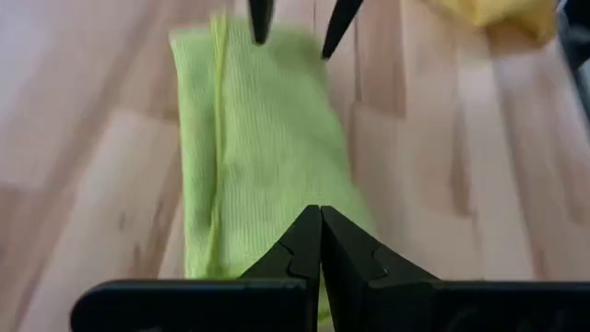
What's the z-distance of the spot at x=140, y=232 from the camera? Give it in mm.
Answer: 138
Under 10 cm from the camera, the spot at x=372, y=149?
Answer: Nope
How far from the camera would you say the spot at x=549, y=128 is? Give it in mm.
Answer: 245
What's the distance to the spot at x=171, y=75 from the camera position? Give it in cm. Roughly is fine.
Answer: 17
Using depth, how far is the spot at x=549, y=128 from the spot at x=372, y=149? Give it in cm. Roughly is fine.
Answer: 17
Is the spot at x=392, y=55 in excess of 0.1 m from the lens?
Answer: Yep
